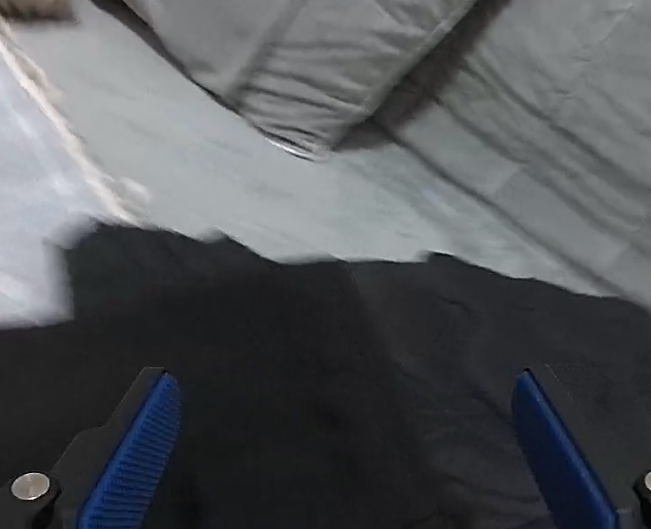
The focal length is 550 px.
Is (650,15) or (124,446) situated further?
(650,15)

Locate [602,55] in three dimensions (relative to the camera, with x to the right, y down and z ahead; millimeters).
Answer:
(306, -226, 515)

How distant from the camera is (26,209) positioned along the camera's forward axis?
312 millimetres

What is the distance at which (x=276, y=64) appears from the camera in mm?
531

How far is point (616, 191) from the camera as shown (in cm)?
53.8

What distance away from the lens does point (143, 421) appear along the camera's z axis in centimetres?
9.9

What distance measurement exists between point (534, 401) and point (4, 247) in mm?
298

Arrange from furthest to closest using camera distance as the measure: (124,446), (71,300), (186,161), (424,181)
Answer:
(424,181)
(186,161)
(71,300)
(124,446)

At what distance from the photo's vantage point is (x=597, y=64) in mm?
519

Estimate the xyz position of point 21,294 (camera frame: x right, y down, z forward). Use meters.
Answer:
(-0.168, 0.020, 0.269)

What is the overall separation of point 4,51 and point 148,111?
15.5cm

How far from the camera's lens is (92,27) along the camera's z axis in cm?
55.2

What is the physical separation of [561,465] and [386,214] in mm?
465

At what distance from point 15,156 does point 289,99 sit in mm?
290

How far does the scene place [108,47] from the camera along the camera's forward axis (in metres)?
0.536

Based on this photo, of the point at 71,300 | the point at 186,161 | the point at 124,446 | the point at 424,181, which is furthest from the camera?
the point at 424,181

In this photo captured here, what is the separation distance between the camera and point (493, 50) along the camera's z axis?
1.852ft

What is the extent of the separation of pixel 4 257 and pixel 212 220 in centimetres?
16.5

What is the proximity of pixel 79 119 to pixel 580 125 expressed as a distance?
50.3 centimetres

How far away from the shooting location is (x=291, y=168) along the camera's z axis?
52.5 cm

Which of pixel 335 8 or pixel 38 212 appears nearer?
pixel 38 212

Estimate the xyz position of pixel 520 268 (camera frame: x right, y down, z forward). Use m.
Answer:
(0.209, 0.006, 0.561)
